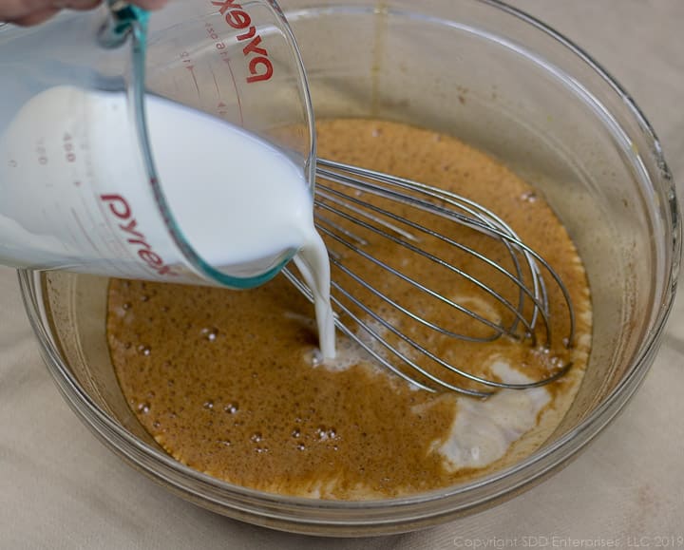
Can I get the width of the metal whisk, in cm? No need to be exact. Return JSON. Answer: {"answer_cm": 8}
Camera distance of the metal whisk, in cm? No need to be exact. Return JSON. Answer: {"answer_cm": 54}
